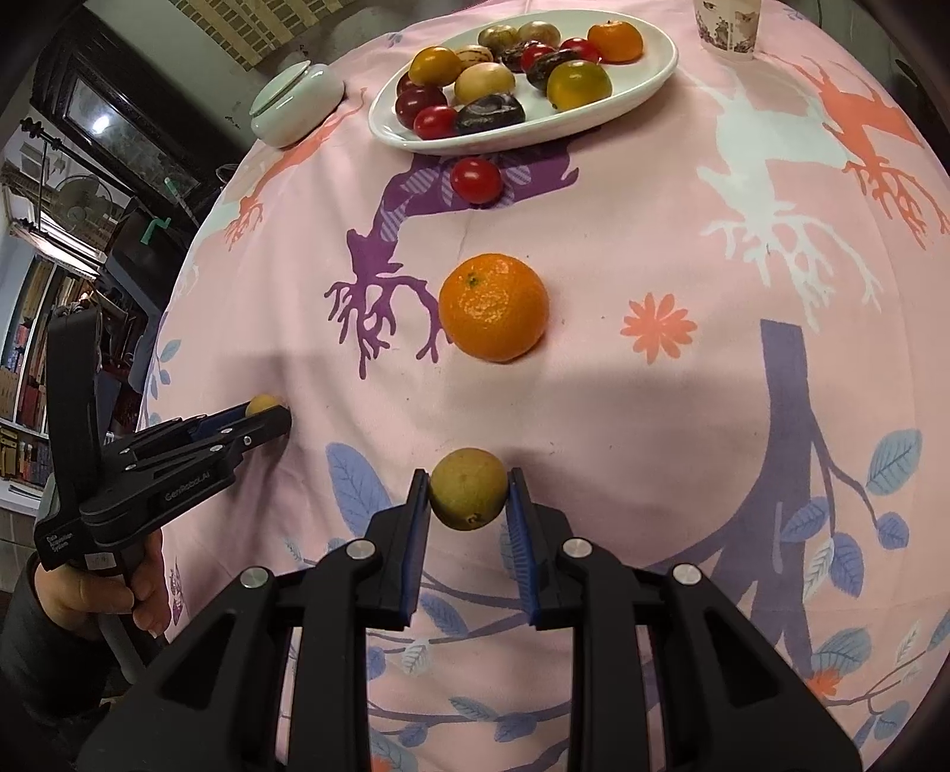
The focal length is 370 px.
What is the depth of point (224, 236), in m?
0.357
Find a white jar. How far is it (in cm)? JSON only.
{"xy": [298, 100], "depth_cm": 30.9}
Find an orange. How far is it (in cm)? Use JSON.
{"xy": [493, 301], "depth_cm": 13.8}
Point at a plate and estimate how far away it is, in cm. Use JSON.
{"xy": [549, 122], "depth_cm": 15.4}
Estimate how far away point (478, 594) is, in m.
0.141
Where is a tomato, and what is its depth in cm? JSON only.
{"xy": [476, 178], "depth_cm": 18.0}
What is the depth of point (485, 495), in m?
0.106
